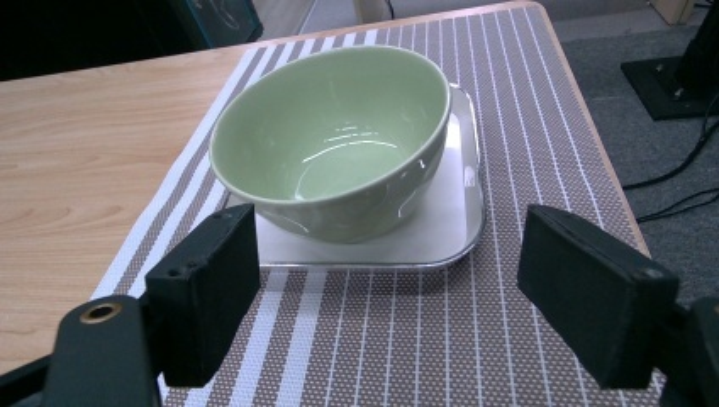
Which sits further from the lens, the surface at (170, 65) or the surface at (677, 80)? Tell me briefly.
The surface at (677, 80) is more distant.

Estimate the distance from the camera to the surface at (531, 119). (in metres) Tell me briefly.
About 0.245m.

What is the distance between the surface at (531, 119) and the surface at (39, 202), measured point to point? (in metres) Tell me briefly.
They're about 0.392m apart.

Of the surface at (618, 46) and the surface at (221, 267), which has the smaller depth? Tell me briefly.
The surface at (221, 267) sits closer.

